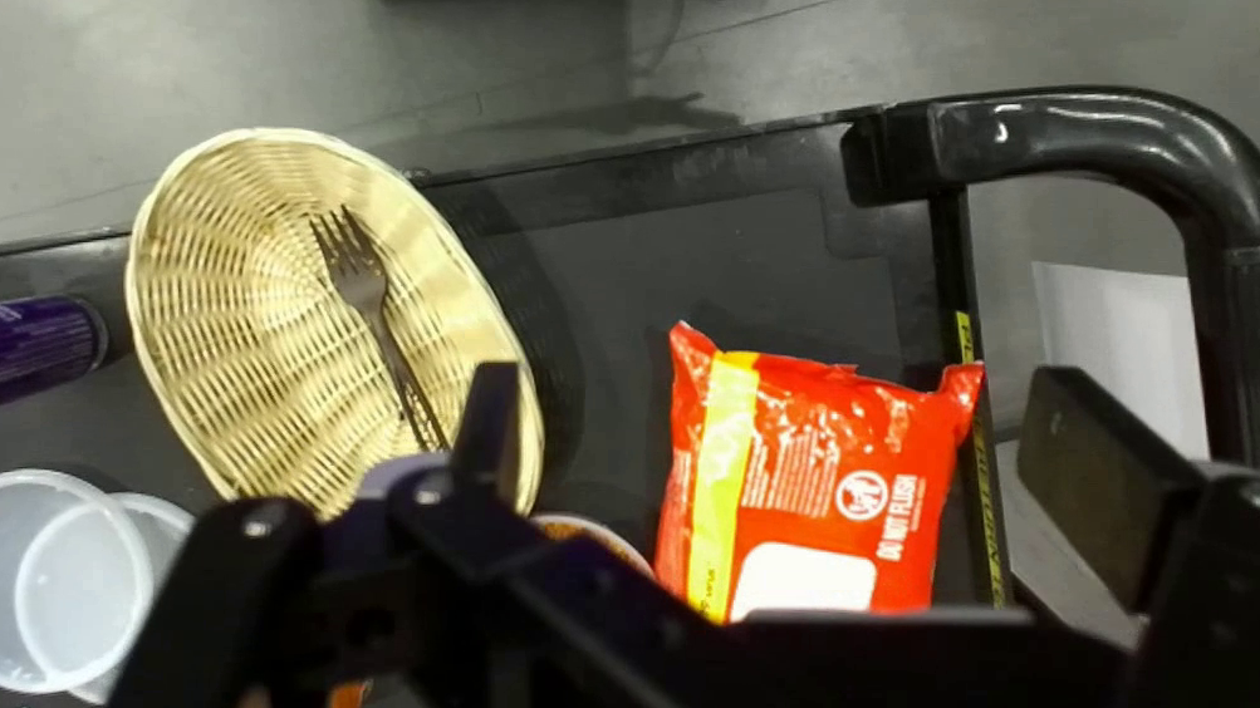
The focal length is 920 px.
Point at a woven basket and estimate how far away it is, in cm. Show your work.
Location: (256, 350)
Edges: (132, 327), (503, 317)
Apparent span = √((503 − 132)² + (327 − 317)²) = 371 px
Physical span ≈ 17.6 cm
Depth = focal length × physical span ÷ apparent span = 920 × 17.6 ÷ 371 = 43.6 cm
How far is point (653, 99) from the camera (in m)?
1.34
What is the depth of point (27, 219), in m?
1.39
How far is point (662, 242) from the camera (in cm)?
48.0
